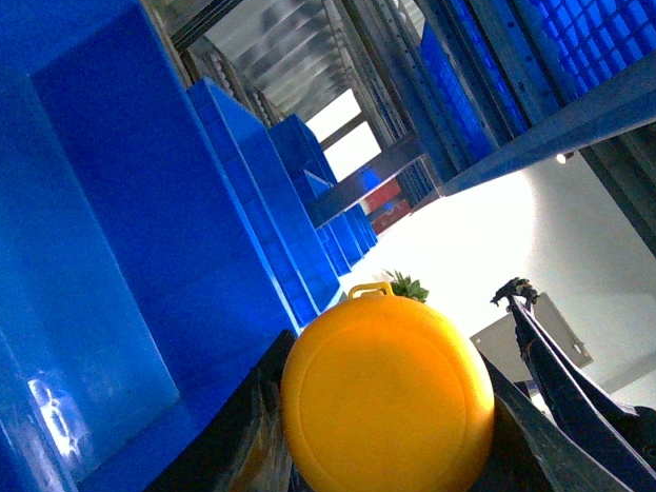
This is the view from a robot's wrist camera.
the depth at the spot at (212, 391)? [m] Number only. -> 0.488
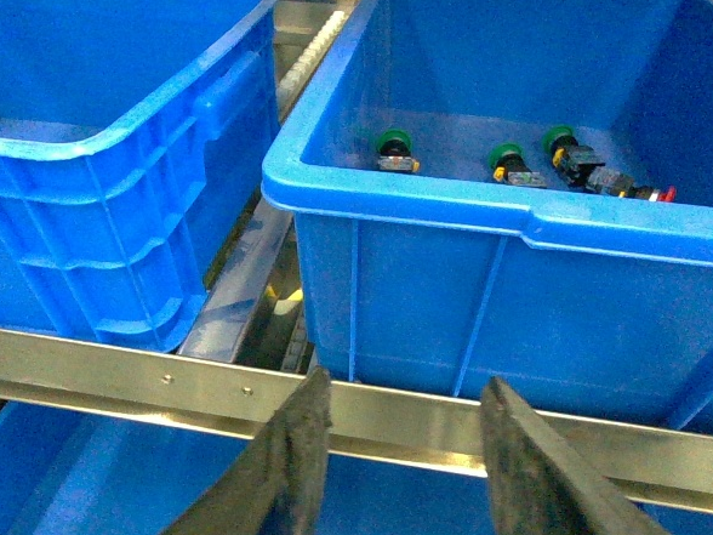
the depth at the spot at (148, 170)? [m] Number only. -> 0.275
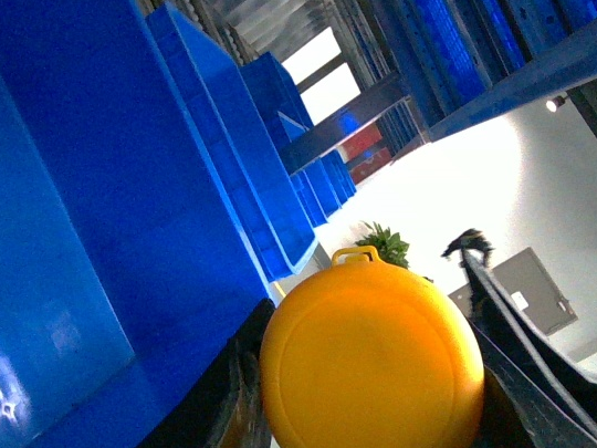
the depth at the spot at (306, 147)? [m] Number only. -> 1.023
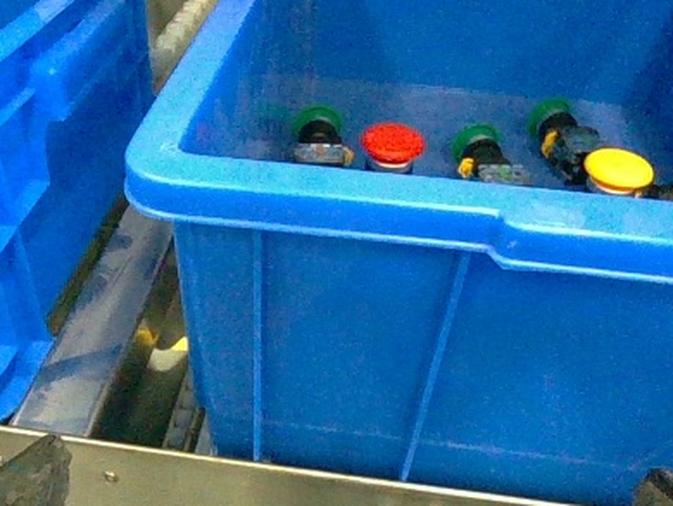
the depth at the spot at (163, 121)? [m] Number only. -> 0.236
